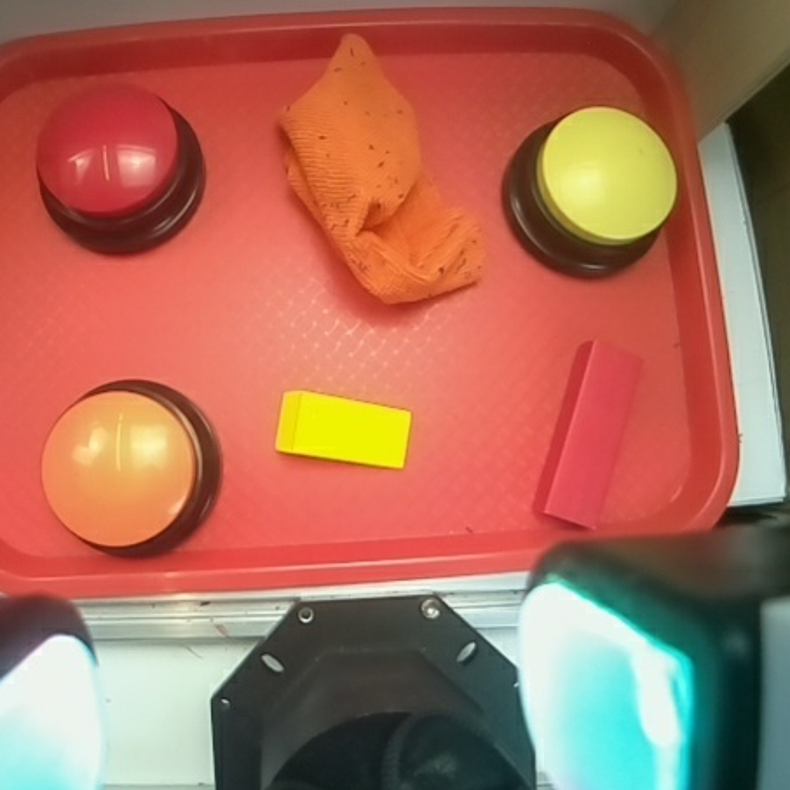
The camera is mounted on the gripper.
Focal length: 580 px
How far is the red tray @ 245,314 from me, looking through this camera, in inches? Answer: 12.0 inches
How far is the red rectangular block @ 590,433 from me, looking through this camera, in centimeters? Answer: 28.9 centimeters
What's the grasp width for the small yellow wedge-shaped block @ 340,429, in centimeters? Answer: 3.1 centimeters
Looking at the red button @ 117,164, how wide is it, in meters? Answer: 0.073 meters
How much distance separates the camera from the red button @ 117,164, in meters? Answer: 0.277 meters
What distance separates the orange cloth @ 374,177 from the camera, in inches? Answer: 10.8 inches
